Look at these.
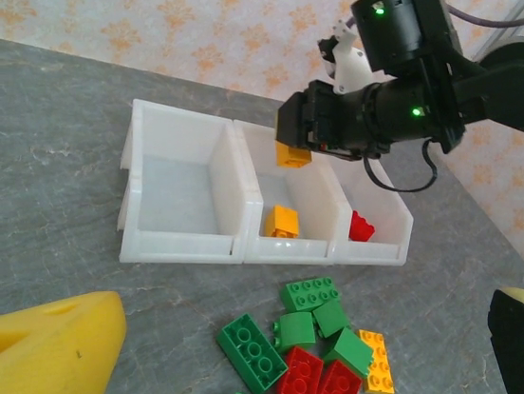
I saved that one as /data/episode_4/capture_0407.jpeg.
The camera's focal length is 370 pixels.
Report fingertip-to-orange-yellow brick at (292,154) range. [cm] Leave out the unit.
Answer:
32.8
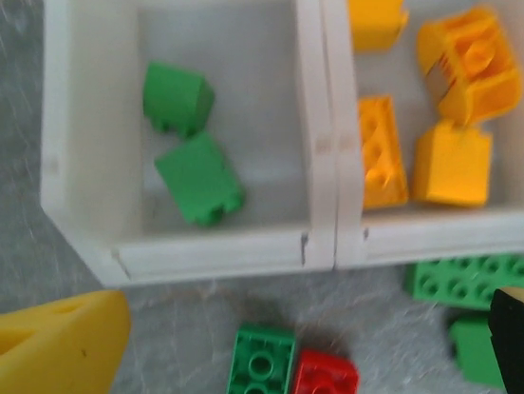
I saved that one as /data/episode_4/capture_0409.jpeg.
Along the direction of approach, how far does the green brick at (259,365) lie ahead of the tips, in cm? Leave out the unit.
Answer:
6.4
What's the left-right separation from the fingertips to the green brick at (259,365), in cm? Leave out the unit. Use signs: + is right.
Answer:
-2.3
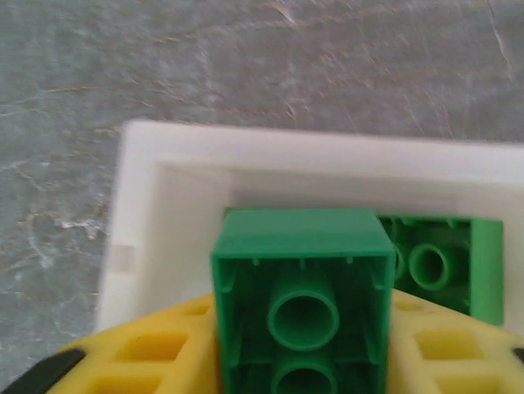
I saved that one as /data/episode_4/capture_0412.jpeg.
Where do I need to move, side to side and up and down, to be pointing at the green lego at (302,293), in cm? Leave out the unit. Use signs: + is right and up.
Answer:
0.0, 2.4
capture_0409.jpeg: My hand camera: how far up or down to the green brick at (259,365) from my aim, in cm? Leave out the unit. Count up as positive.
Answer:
-10.8
